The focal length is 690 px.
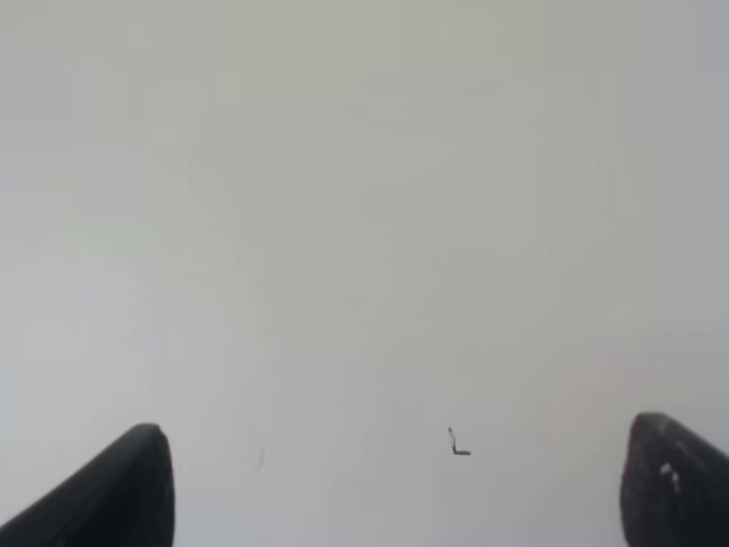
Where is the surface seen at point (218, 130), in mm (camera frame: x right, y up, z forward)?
(-78, 75, 373)

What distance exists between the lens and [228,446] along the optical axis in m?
0.34

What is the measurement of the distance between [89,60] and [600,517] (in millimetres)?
352

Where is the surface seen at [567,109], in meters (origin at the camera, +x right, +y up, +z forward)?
(0.109, 0.086, 0.373)

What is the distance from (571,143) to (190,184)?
7.96 inches

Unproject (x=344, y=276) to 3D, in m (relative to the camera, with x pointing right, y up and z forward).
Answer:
(-0.010, -0.003, 0.355)

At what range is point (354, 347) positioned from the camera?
346mm

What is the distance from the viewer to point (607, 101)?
37.4cm

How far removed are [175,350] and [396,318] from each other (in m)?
0.11

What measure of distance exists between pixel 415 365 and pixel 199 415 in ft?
0.35

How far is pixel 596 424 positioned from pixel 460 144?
0.515 ft

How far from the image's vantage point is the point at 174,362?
0.34 m

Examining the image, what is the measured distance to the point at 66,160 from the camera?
14.54 inches

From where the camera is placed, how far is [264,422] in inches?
13.30

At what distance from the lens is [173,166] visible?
0.37 meters

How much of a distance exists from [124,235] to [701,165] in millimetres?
302

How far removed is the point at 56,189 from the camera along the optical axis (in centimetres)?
36.5

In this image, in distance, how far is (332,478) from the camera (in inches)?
13.06
